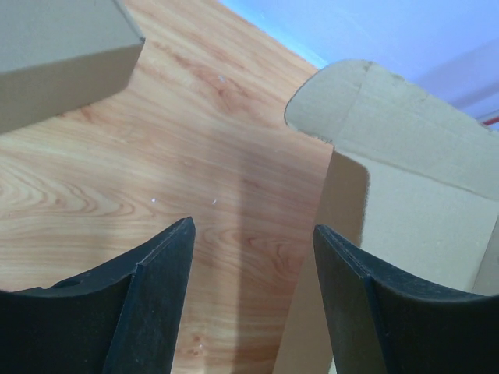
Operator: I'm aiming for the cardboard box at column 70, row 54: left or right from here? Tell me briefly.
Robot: Looks like left.
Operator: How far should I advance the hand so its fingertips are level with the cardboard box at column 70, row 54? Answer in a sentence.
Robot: The cardboard box at column 70, row 54 is 11.7 centimetres ahead.
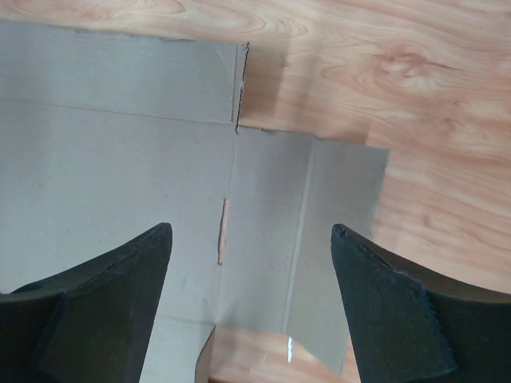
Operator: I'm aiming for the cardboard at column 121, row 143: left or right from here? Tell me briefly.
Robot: Looks like left.
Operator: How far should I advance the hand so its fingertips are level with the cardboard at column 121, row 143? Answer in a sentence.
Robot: The cardboard at column 121, row 143 is 11.5 centimetres ahead.
